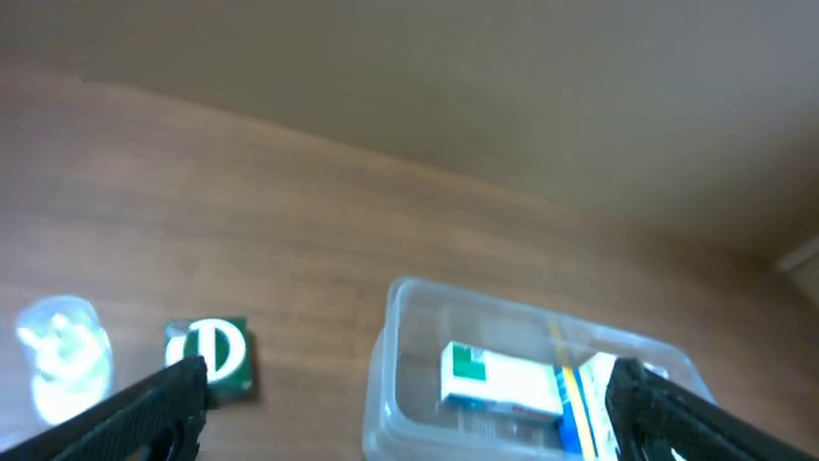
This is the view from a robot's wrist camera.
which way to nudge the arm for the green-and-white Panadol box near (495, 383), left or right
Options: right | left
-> right
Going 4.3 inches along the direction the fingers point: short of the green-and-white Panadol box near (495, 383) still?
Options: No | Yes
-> Yes
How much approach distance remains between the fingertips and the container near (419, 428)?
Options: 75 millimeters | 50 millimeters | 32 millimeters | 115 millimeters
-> 115 millimeters
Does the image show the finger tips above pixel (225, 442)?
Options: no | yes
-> yes
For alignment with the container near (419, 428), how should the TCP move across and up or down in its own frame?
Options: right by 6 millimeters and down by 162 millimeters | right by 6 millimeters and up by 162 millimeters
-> right by 6 millimeters and down by 162 millimeters
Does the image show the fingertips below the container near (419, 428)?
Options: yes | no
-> no
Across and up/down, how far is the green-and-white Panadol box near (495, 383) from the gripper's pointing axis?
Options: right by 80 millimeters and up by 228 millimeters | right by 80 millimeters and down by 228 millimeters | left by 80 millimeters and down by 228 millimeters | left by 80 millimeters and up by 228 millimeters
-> right by 80 millimeters and down by 228 millimeters
